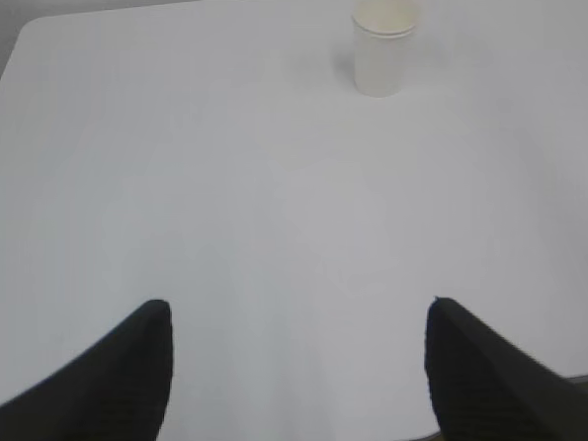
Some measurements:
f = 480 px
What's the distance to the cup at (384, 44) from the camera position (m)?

0.479 metres or so.

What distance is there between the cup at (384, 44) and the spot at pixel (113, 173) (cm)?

Around 29.8 centimetres.

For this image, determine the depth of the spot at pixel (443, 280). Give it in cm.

39.5 centimetres from the camera.

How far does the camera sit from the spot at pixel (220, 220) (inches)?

Around 17.4 inches.

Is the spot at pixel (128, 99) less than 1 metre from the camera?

yes

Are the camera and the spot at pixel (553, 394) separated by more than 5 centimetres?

yes

